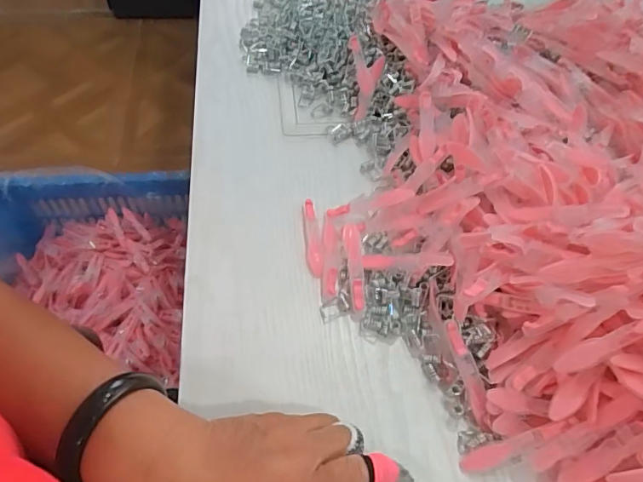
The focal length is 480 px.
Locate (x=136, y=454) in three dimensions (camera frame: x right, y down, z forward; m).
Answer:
(-0.098, 0.113, 0.253)

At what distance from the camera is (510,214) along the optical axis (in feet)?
1.279

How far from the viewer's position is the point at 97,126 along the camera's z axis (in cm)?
156.7

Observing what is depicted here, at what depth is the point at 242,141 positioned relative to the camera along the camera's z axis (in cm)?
49.2

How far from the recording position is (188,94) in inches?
67.44

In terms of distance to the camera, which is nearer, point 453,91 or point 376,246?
point 376,246

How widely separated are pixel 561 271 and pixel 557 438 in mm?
109

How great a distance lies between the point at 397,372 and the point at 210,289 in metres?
0.162

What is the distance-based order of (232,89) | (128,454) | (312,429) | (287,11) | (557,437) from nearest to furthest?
(128,454)
(312,429)
(557,437)
(232,89)
(287,11)

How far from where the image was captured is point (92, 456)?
0.843 ft

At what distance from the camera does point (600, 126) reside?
0.522m

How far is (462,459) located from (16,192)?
0.914m

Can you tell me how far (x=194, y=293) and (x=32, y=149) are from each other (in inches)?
59.80

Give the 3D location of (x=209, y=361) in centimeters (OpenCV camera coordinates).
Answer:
(-8.2, 8.8, 35.2)

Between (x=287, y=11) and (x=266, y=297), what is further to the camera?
(x=287, y=11)

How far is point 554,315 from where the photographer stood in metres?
0.329

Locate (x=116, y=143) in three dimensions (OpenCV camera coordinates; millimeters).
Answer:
(-676, -321, 1575)

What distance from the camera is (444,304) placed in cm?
38.4

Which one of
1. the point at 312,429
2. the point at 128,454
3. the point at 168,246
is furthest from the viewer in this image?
the point at 168,246

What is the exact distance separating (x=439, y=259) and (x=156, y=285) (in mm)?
638

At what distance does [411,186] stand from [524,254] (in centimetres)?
12.0

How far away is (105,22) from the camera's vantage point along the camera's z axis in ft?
6.359
